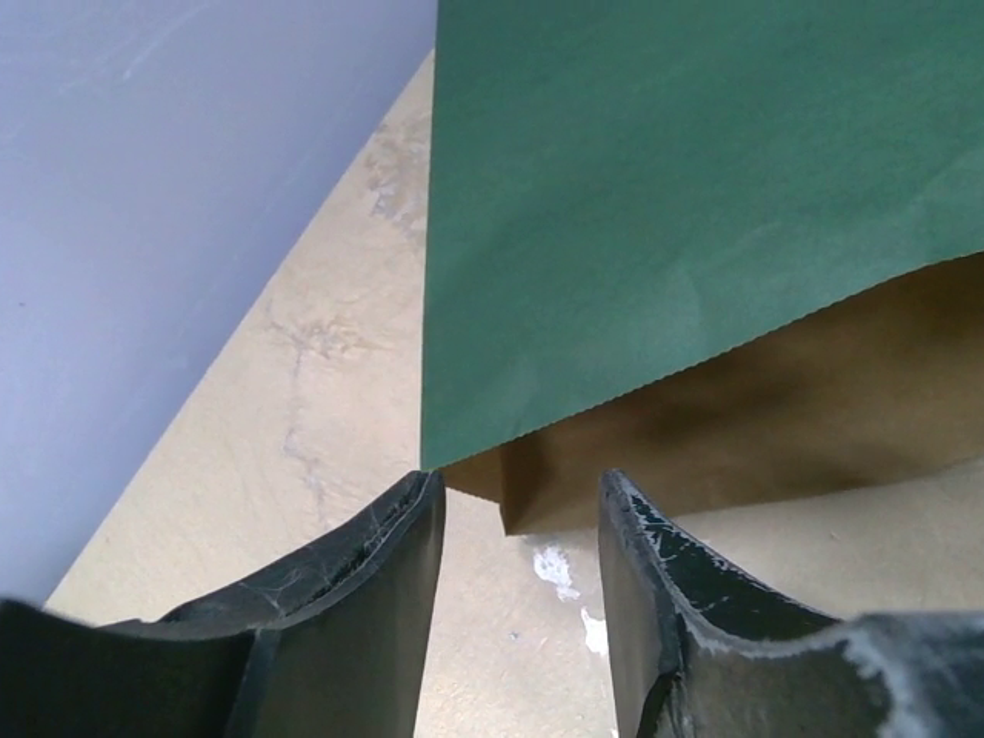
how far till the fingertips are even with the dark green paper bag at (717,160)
Looks like 0.093 m.
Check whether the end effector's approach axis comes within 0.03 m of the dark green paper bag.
no
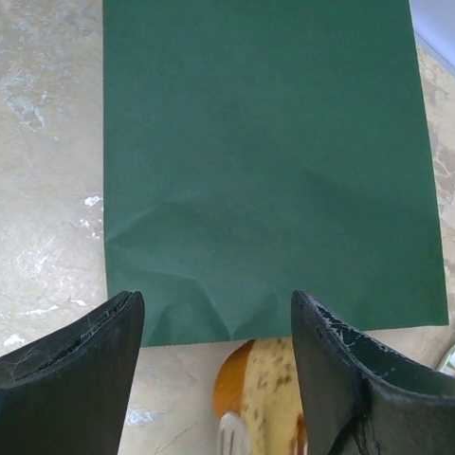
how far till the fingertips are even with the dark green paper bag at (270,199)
Looks like 0.116 m.
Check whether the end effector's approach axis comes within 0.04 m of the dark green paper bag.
no
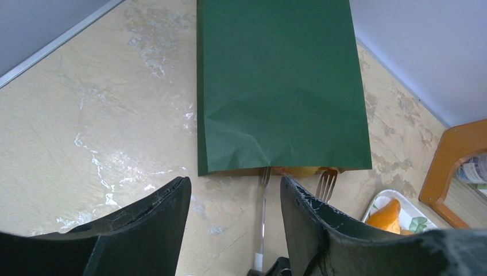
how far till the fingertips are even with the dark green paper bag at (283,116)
Looks like 0.149 m.
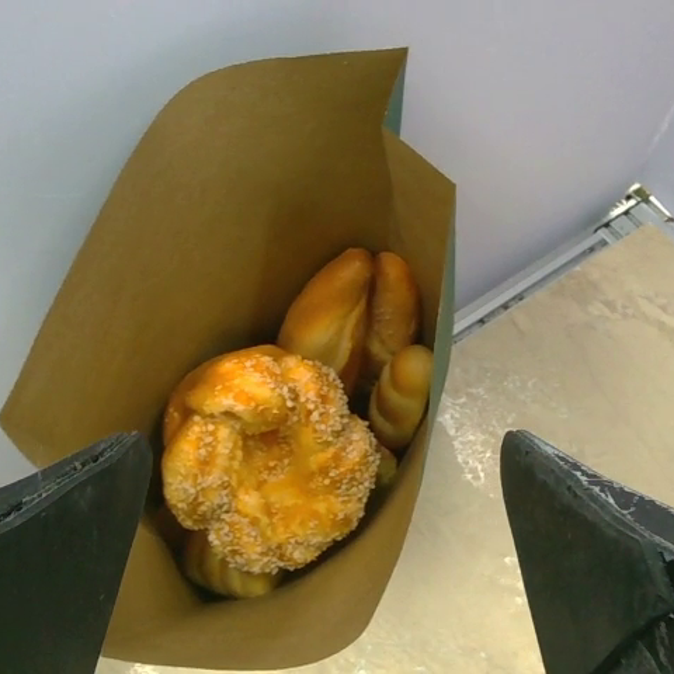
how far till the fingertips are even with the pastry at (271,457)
Looks like 0.103 m.
